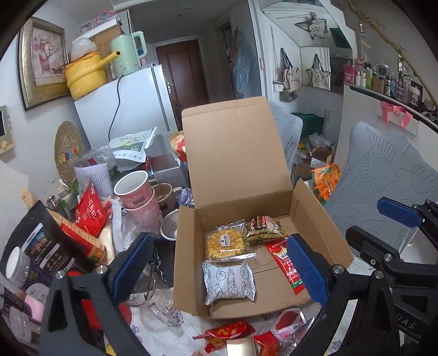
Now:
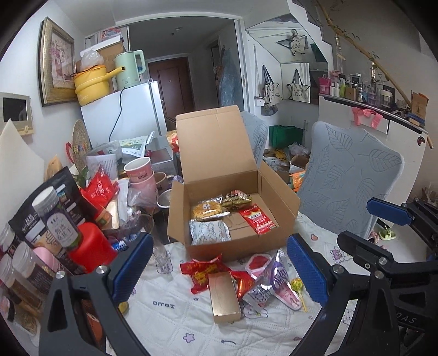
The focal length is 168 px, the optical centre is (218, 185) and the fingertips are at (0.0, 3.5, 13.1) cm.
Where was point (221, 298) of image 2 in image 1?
out of view
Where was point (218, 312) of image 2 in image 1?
out of view
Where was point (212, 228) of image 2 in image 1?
[233, 280]
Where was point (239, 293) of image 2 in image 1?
out of view
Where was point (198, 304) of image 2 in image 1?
out of view
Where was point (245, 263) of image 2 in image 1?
[270, 320]
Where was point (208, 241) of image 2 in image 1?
[227, 297]
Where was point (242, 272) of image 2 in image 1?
[266, 335]
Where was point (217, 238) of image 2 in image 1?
[239, 293]
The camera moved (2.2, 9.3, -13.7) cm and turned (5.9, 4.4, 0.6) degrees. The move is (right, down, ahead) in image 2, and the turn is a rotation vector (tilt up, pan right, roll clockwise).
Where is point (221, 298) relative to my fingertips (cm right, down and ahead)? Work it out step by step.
In image 1: out of view, so can't triangulate
Depth ~ 23.8 cm
Right of the camera ~ 0.5 cm
Down from the camera ~ 19.1 cm
Offset = (right, down, depth) - fingertips = (0.5, 19.1, 23.8) - (0.0, 3.5, 13.1) = (0.5, 15.6, 10.7) cm
If I closed now, would that point be between the fingertips? no
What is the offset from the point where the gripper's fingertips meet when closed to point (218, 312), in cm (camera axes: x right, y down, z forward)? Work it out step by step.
In image 1: out of view, so can't triangulate
Depth ~ 21.0 cm
Right of the camera ~ 0.0 cm
Down from the camera ~ 20.0 cm
Offset = (right, down, depth) - fingertips = (0.0, 20.0, 21.0) - (0.0, 3.5, 13.1) = (0.0, 16.5, 7.9) cm
If I closed now, would that point be between the fingertips? no
